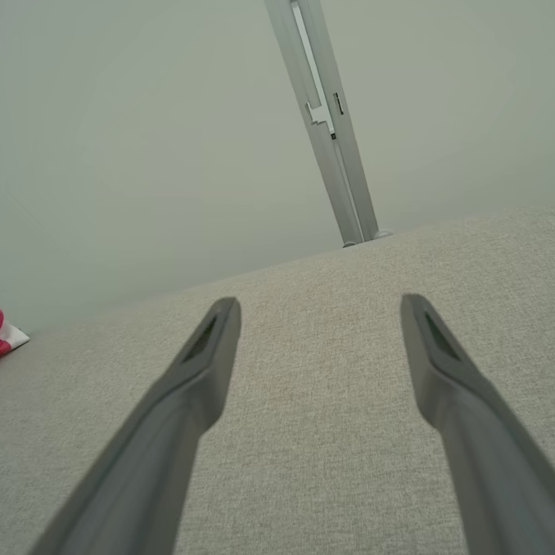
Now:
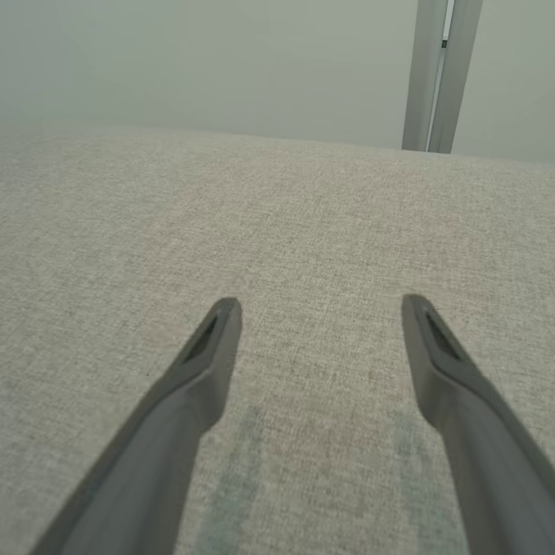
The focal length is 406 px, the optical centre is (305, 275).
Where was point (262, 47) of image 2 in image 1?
[218, 207]
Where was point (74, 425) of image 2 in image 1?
[198, 461]
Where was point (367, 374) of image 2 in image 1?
[327, 387]
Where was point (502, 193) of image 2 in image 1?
[388, 263]
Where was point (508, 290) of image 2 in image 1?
[391, 320]
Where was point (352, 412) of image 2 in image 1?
[324, 405]
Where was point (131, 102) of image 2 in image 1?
[133, 277]
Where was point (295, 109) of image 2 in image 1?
[256, 239]
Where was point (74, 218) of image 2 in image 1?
[148, 370]
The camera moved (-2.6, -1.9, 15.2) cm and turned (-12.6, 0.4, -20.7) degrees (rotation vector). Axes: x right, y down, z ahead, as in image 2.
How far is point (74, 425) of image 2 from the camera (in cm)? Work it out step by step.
Match in image 1: (198, 461)
Lens distortion: small
Corrected for the turn = (198, 461) rotated by (12.6, -0.4, 20.7) degrees = (161, 317)
Parallax in y = 317 - 425 = -108 px
Pixels from centre = 317 - 275 = 42 px
Depth = (focal length · move down - pixels from centre · move ahead) / parallax = (406 · (-1.9) - 42 · 15.2) / (-108) = (-771.4 - 638.4) / (-108) = -1409.8 / (-108) = 13.1 cm
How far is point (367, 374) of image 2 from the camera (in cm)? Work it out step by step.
Match in image 1: (327, 387)
Lens distortion: small
Corrected for the turn = (327, 387) rotated by (12.6, -0.4, 20.7) degrees = (300, 297)
Parallax in y = 297 - 374 = -77 px
Pixels from centre = 297 - 275 = 22 px
Depth = (focal length · move down - pixels from centre · move ahead) / parallax = (406 · (-1.9) - 22 · 15.2) / (-77) = (-771.4 - 334.4) / (-77) = -1105.8 / (-77) = 14.4 cm
